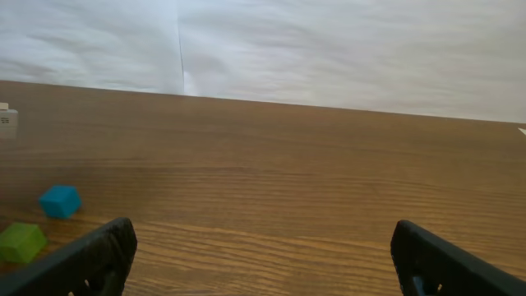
Question: Which way, left or right, would I slide the gripper in a photo edit to move it away from the small blue cube @ (61, 202)?
Answer: right

Question: Would the small blue cube @ (61, 202) appear on the right or left if this photo were shown unmirrored?
Answer: left

